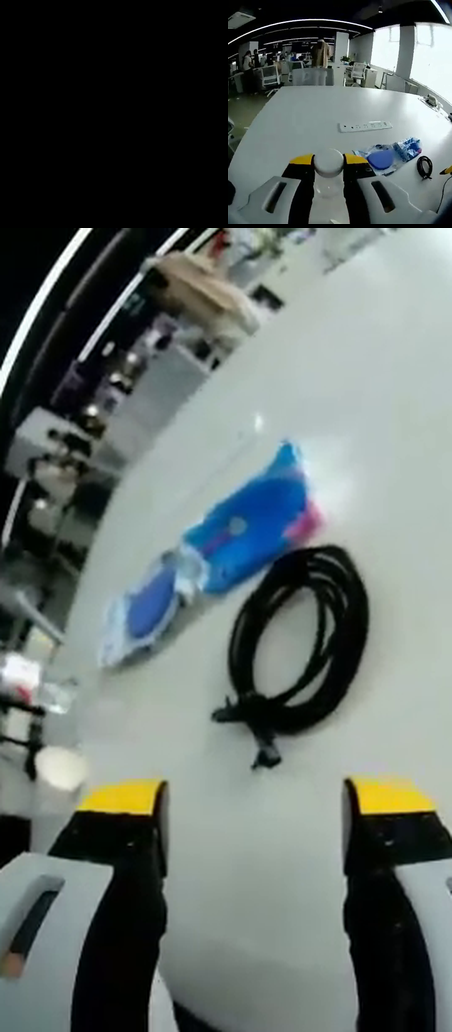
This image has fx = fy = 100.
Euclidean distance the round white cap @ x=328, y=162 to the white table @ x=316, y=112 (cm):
44.5
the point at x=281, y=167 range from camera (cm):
23.1
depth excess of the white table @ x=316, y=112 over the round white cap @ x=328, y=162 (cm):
42.7
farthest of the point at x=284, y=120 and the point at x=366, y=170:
point at x=284, y=120
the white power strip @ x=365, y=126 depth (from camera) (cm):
46.0
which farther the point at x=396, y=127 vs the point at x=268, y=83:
point at x=268, y=83
